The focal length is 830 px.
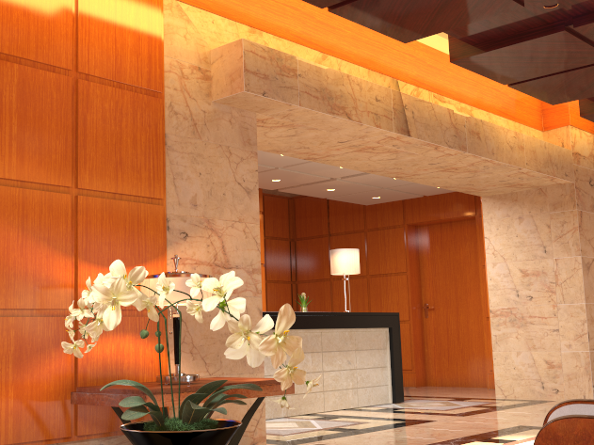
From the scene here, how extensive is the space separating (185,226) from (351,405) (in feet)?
15.4

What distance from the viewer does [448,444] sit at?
6.74 meters

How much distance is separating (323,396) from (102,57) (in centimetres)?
537

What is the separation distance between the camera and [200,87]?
21.3ft

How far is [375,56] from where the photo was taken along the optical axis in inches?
331

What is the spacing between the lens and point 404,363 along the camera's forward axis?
45.8ft

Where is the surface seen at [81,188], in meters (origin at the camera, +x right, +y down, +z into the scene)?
(-1.43, -0.23, 5.46)

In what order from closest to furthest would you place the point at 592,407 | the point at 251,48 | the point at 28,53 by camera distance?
the point at 592,407, the point at 28,53, the point at 251,48

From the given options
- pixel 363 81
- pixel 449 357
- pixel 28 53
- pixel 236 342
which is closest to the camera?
pixel 236 342

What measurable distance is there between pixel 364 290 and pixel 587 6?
8.46 m

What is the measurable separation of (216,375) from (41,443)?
157 cm

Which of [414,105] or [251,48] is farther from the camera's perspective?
[414,105]

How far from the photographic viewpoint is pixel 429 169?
974 cm

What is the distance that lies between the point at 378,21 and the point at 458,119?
2620mm

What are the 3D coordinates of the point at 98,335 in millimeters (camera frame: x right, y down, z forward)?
(-526, 299, 2180)

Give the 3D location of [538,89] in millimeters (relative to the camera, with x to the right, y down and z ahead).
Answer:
(2436, -1344, 8641)

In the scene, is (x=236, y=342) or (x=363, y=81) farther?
(x=363, y=81)

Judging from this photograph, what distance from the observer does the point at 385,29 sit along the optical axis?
6.72 metres

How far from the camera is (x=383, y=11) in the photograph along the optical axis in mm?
6338

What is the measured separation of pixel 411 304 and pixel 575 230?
12.1 feet

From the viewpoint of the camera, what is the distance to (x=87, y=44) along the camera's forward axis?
5617mm

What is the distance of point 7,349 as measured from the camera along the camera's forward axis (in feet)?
16.1

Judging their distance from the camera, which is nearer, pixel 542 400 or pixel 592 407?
pixel 592 407
